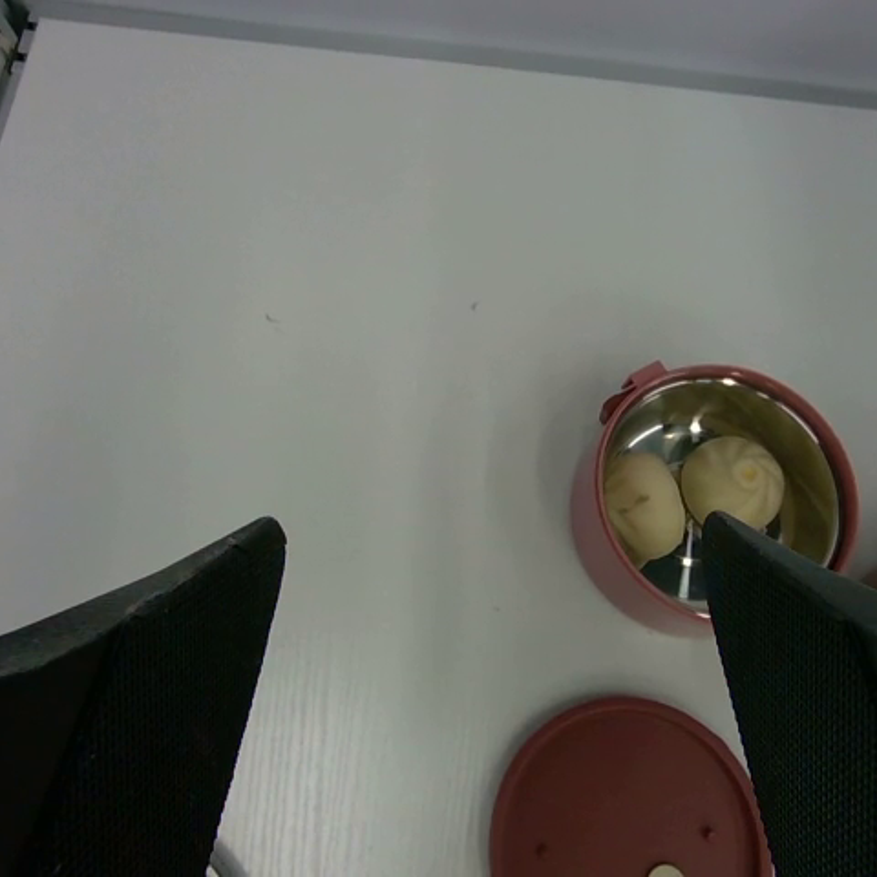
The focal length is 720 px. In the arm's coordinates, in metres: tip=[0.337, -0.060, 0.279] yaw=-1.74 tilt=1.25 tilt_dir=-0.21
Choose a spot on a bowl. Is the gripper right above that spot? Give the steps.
Bowl: pixel (667, 412)
Spot straight below the gripper: (445, 647)
Error right in the picture ≈ 0.123 m
Error up in the picture ≈ 0.125 m
Picture right, in the arm's axes = (cos(yaw), sin(yaw)) = (cos(-1.74), sin(-1.74)) = (-0.168, -0.986)
Picture up, in the arm's axes = (-sin(yaw), cos(yaw)) = (0.986, -0.168)
Move = error right × picture right + error up × picture up = 0.123 × (-0.168, -0.986) + 0.125 × (0.986, -0.168) = (0.103, -0.142) m
Goal = tip + move = (0.337, -0.060) + (0.103, -0.142) = (0.440, -0.202) m
Length of the move = √(0.103² + (-0.142)²) = 0.175 m
Lined up (within 0.02 m)? 0.175 ≥ 0.02, so no
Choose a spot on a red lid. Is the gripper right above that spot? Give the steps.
Red lid: pixel (622, 790)
Spot straight below the gripper: (445, 647)
Error right in the picture ≈ 0.094 m
Error up in the picture ≈ -0.073 m
Picture right, in the arm's axes = (cos(yaw), sin(yaw)) = (cos(-1.74), sin(-1.74)) = (-0.168, -0.986)
Picture up, in the arm's axes = (-sin(yaw), cos(yaw)) = (0.986, -0.168)
Move = error right × picture right + error up × picture up = 0.094 × (-0.168, -0.986) + (-0.073) × (0.986, -0.168) = (-0.088, -0.080) m
Goal = tip + move = (0.337, -0.060) + (-0.088, -0.080) = (0.249, -0.140) m
Length of the move = √((-0.088)² + (-0.080)²) = 0.119 m
Lined up (within 0.02 m)? 0.119 ≥ 0.02, so no
